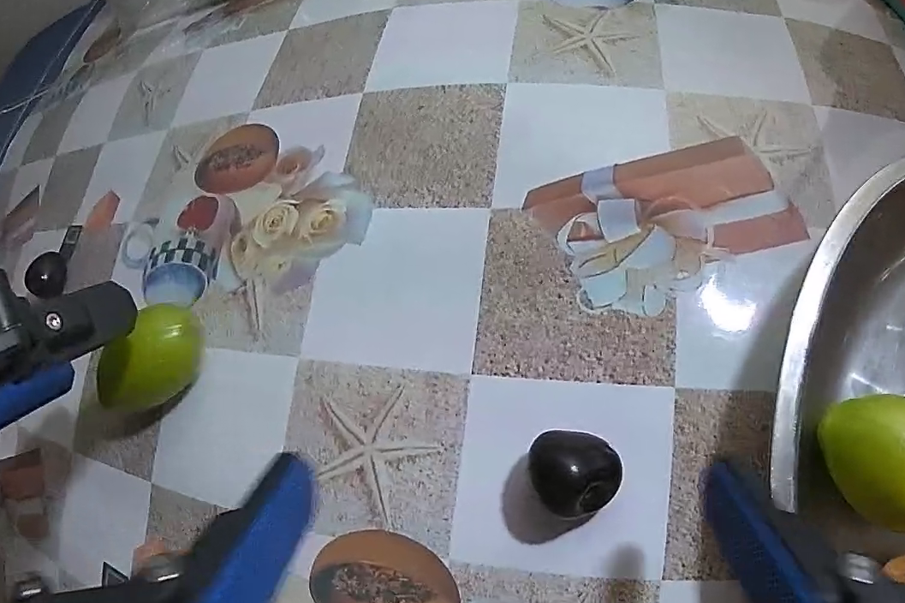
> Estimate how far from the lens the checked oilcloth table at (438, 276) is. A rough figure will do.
185 mm
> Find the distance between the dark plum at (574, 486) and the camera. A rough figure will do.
136 mm
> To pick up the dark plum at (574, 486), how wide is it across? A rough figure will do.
27 mm
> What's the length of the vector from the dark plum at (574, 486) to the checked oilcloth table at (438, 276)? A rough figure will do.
88 mm
